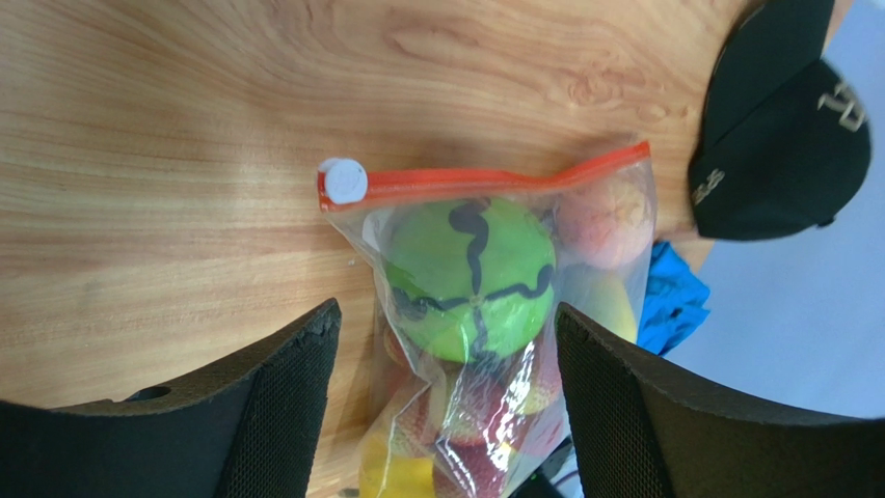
**Question:** right or left: gripper position relative to the black cap at [778, 166] in the photo?
**Answer:** Left

**Question:** Considering only the image's vertical axis, to reach the black cap at [778, 166], which way does the green ball at [472, 253] need to move?
**Answer:** Up

**Question:** i need to know: does the red-orange zip strip at [409, 186] go farther from the camera or closer to the camera when it's moved to the black cap at [778, 166]?
**Answer:** Farther

**Question:** Imagine someone sliding the red-orange zip strip at [409, 186] over to the black cap at [778, 166]. Right or left, in the image?
**Answer:** Right

**Question:** Suppose the green ball at [472, 253] doesn't move. Would the black cap at [778, 166] have to travel farther from the camera or closer to the camera to reach it?
**Answer:** Closer

**Question:** Keeping the black cap at [778, 166] where it is, which way must the green ball at [472, 253] be moved to reach it, right or left?
**Answer:** Right

